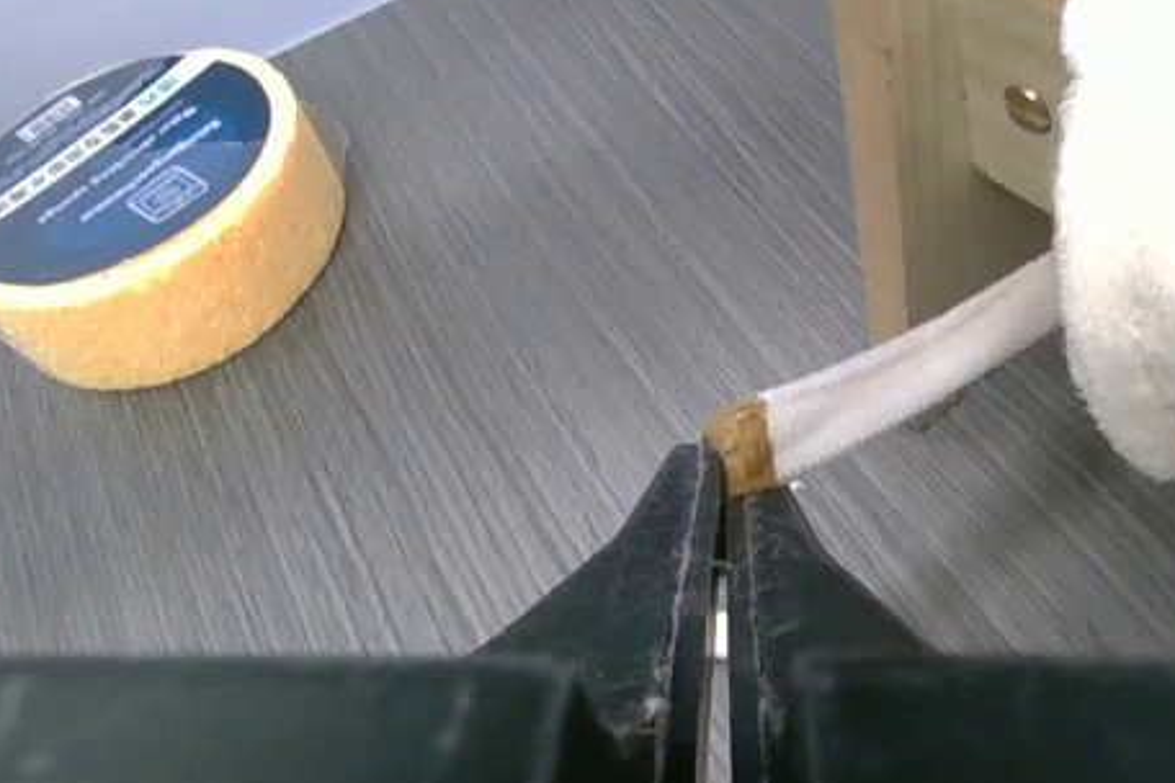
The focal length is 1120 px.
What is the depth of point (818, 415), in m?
0.135
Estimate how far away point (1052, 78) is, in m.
0.163
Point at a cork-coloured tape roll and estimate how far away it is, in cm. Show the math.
Pixel: (140, 220)
Edge pixels: (1, 334), (301, 108)
Size in the image = √((301 - 1)² + (334 - 108)²) = 376 px
Physical size ≈ 10.0 cm
Distance = focal length × physical size / size in the image = 1120 × 10.0 / 376 = 29.8 cm
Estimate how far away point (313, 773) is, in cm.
3.2
